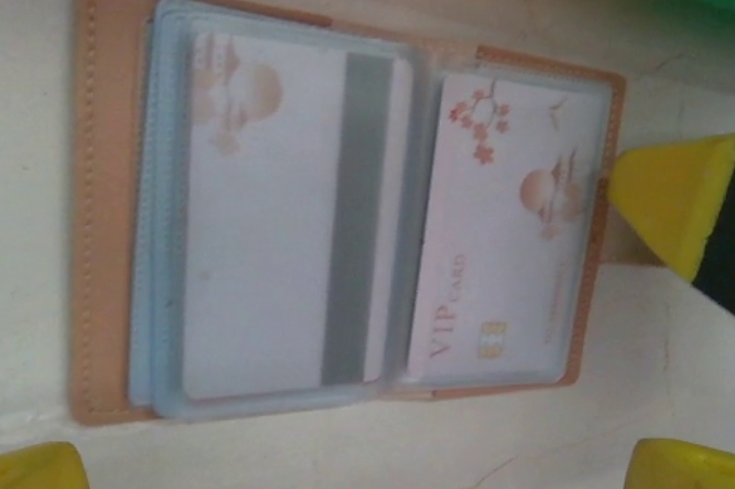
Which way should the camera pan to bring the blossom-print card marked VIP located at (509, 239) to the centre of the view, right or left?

Right.

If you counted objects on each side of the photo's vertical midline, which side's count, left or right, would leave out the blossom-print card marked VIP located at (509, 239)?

Left.

